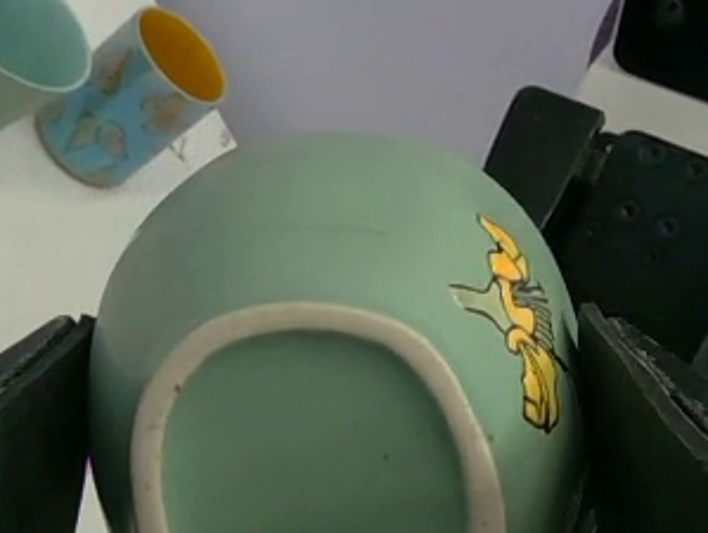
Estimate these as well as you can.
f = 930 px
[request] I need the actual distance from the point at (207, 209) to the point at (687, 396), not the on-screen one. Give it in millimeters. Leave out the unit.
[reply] 67
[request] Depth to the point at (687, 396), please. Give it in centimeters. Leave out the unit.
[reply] 10.6
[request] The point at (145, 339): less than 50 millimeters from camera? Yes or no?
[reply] no
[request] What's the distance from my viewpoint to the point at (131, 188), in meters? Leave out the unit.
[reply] 0.717
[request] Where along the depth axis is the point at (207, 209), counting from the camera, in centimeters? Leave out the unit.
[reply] 12.8
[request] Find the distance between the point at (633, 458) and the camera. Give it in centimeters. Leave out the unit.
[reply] 11.3
